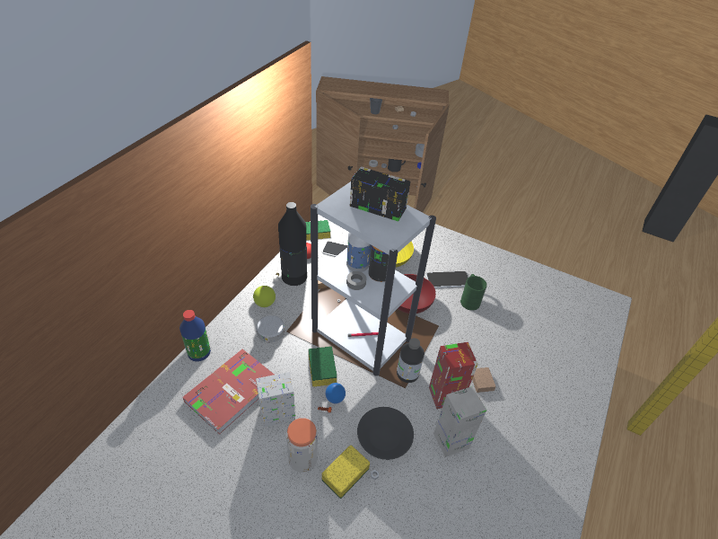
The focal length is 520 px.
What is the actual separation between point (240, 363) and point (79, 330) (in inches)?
16.85

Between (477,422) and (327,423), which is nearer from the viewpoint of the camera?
(477,422)

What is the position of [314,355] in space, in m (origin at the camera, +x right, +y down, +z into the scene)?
(-0.130, 0.251, 1.512)

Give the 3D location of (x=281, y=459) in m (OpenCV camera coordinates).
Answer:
(-0.199, 0.487, 1.325)

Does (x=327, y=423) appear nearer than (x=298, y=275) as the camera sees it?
Yes

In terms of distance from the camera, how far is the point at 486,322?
5.543ft

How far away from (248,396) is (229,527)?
332mm

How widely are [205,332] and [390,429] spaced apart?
23.11 inches

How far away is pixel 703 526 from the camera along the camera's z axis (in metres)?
2.159

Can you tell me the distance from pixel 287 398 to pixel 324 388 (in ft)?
0.607

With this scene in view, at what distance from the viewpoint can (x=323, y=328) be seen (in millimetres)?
1607

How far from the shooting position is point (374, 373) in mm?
1509

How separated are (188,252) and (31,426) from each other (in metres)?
0.631

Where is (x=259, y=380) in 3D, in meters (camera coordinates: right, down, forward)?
(-0.253, 0.283, 1.318)

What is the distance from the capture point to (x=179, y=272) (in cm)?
164.3

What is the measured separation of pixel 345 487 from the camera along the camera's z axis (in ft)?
4.093

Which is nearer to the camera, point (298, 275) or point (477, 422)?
point (477, 422)

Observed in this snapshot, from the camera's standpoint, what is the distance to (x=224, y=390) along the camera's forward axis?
1.428 meters

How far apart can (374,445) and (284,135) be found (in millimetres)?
1132

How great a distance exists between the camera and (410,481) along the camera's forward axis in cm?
130.4

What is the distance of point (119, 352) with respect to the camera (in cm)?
153.0
